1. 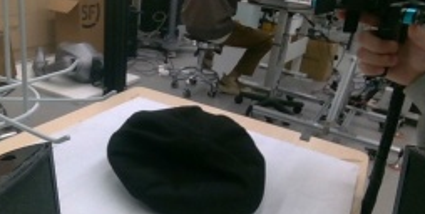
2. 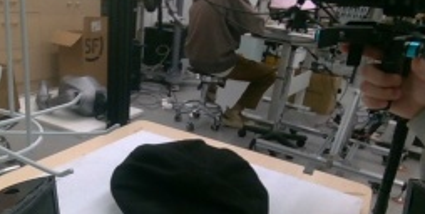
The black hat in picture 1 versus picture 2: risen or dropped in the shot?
risen
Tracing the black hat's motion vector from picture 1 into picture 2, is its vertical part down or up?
down
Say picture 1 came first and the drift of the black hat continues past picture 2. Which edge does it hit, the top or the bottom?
the bottom
